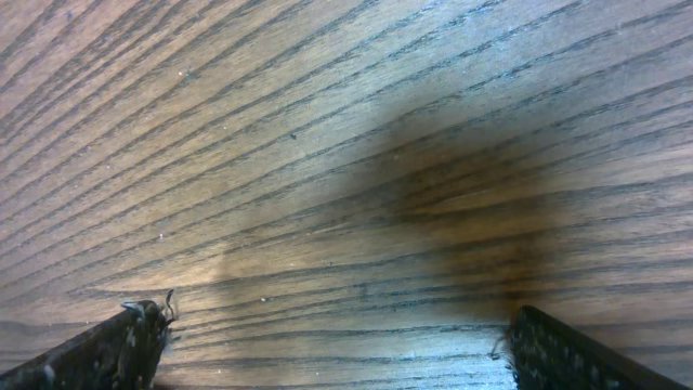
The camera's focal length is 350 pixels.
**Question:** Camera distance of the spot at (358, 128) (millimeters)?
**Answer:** 104 mm

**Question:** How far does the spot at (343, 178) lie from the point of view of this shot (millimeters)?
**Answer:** 108 mm

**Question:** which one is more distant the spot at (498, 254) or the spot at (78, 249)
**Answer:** The spot at (78, 249)

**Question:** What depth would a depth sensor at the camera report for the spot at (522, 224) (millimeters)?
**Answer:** 95 mm

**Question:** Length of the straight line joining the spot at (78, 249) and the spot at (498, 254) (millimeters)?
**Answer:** 163 mm

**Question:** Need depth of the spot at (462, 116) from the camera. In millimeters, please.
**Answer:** 95 mm

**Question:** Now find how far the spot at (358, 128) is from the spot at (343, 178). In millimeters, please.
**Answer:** 16 mm

